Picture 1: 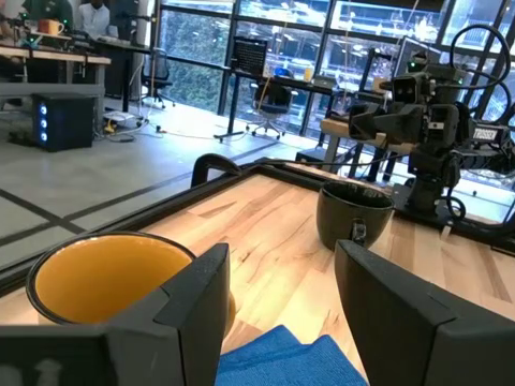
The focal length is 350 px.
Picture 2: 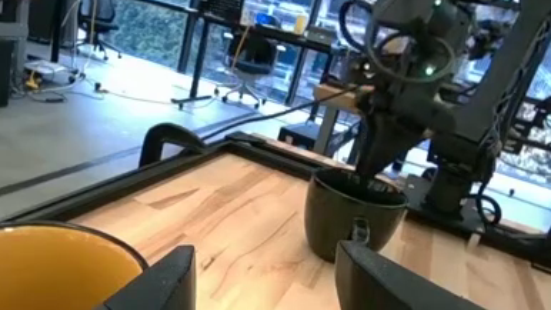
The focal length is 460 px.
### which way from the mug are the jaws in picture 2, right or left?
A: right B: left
A

